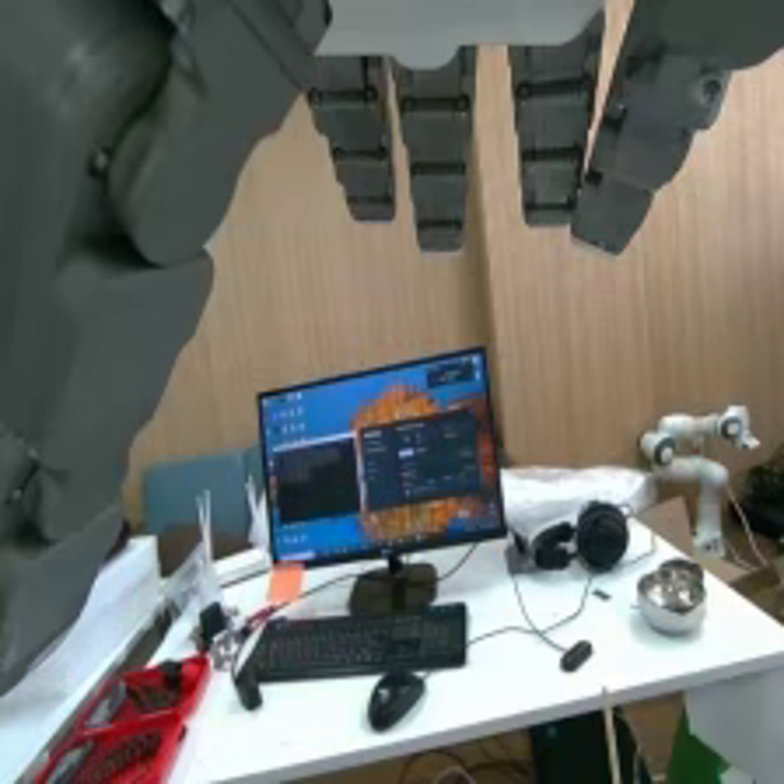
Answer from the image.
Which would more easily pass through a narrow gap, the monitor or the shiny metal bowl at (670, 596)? The shiny metal bowl
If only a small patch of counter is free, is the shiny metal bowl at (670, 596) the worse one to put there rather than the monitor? No
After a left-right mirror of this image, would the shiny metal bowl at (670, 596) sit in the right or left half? Left
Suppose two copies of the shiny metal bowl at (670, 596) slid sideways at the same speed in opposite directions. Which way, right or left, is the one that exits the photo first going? Right
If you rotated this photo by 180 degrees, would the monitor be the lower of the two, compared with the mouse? Yes
